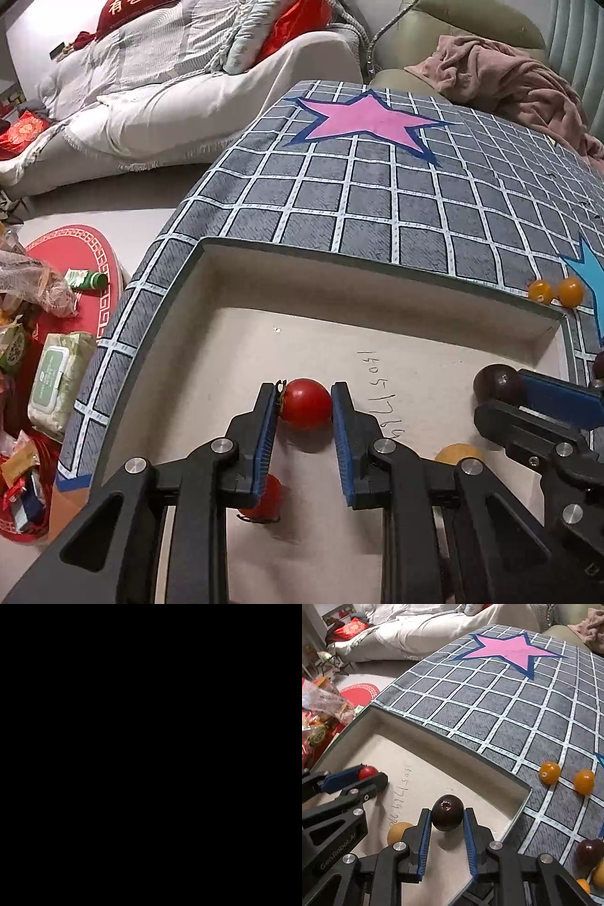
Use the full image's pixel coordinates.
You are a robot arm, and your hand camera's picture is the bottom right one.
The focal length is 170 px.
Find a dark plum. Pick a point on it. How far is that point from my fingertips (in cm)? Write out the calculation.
Where the fingertips would meet: pixel (447, 818), depth ≈ 12.9 cm
Dark plum: pixel (448, 812), depth ≈ 11.5 cm
Forward = object depth - fingertip depth = 11.5 - 12.9 = -1.4 cm
Right of the fingertips ≈ 0.0 cm
Down from the fingertips ≈ -0.8 cm
Total distance = √(forward² + right² + down²) = √((-1.4)² + 0.0² + (-0.8)²) = 1.6 cm
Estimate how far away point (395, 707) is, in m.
0.232
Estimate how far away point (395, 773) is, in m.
0.172
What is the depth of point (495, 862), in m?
0.067
